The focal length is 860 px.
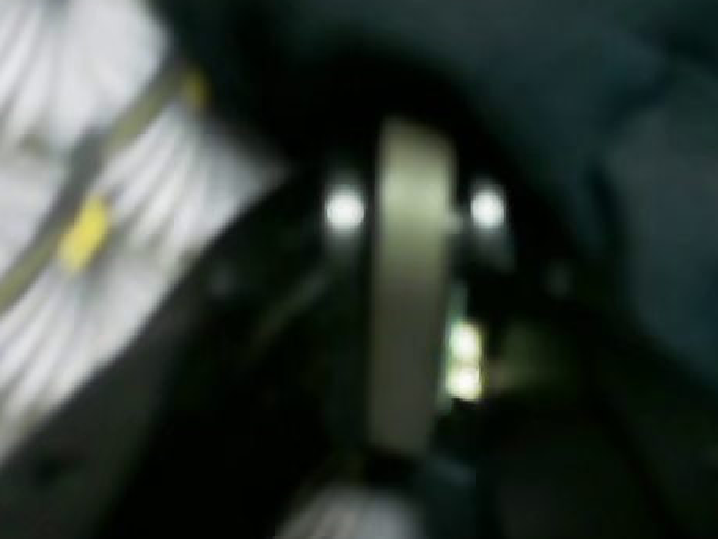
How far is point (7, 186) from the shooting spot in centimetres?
11.4

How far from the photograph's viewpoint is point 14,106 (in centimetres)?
11.3

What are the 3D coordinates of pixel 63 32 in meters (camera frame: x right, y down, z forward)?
(-0.039, -0.032, 0.114)

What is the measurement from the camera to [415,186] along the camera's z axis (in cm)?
9.7

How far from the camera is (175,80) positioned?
4.58 inches

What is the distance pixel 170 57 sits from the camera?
0.380 feet

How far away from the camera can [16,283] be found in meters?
0.116

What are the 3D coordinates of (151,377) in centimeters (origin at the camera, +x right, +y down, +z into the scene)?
(-1.8, 0.9, 7.6)

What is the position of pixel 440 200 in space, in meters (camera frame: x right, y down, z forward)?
(0.010, -0.008, 0.098)

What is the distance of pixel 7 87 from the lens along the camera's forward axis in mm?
113

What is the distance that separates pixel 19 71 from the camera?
11.3 cm

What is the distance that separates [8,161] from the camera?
114 millimetres
